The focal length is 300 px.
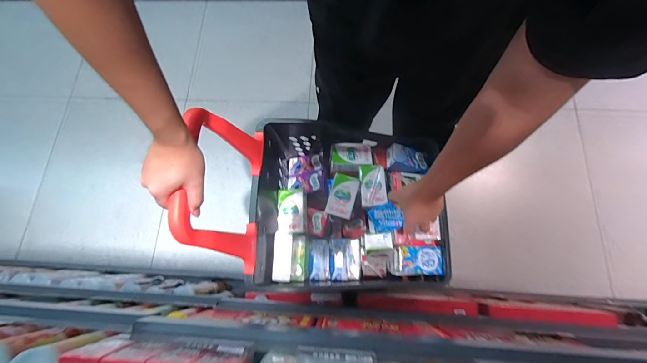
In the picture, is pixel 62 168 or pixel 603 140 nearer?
pixel 62 168

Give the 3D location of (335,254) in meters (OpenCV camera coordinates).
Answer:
(0.030, 0.191, 0.776)

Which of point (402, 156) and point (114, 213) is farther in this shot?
point (114, 213)

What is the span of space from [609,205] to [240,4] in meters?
2.203

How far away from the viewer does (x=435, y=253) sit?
0.745m

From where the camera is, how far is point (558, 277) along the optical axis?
4.282 feet

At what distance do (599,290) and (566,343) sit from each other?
0.851 metres

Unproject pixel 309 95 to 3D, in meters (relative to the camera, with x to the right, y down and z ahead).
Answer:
(-0.071, -0.442, 1.525)

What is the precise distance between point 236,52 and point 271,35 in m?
0.221

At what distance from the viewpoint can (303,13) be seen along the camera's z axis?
160.5cm

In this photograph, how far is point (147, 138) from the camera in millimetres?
1671

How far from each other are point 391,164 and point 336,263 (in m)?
0.300

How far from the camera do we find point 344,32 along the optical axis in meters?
0.476

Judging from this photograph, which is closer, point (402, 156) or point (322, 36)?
point (322, 36)

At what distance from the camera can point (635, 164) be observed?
60.62 inches

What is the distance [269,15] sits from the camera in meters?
1.662

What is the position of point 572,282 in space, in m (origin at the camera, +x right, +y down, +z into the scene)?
(1.055, 0.426, 1.264)

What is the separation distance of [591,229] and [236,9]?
2139mm

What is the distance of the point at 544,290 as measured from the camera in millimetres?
1294

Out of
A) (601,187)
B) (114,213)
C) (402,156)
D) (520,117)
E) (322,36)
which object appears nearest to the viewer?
(520,117)

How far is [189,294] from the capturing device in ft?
2.693

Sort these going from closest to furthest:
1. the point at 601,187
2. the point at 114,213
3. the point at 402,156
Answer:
the point at 402,156 < the point at 114,213 < the point at 601,187

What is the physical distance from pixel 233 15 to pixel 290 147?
1.215m
